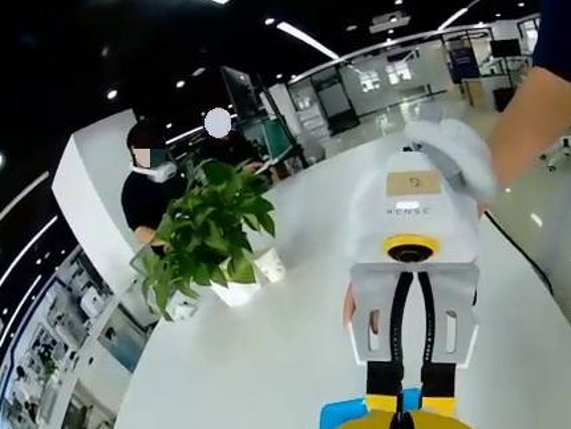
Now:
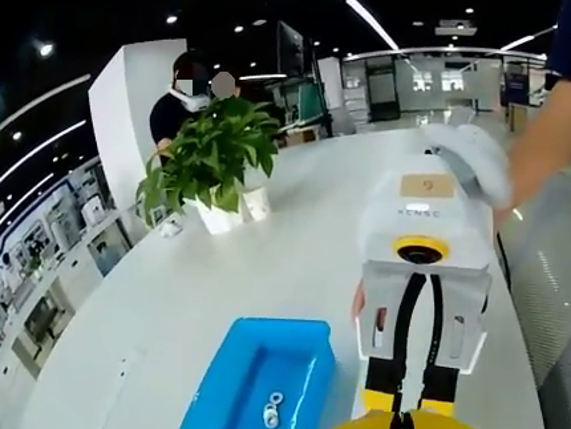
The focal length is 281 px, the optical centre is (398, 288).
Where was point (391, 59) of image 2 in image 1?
[334, 69]
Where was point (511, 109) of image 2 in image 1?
[466, 85]
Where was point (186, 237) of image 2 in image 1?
[204, 315]
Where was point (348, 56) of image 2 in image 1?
[293, 78]
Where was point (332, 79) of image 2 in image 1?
[285, 106]
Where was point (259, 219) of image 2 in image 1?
[277, 280]
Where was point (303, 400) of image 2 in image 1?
out of view
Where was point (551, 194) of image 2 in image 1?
[565, 195]
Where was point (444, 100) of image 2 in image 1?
[396, 93]
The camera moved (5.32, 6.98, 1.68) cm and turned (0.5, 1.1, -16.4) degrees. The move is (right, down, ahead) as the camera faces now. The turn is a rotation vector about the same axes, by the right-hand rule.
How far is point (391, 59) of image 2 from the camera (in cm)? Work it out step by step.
In image 1: (334, 69)
Lens distortion: too large to triangulate
Estimated depth ≈ 410.6 cm
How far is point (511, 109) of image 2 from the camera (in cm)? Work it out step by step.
In image 1: (466, 85)
Lens distortion: too large to triangulate
Estimated depth ≈ 410.8 cm
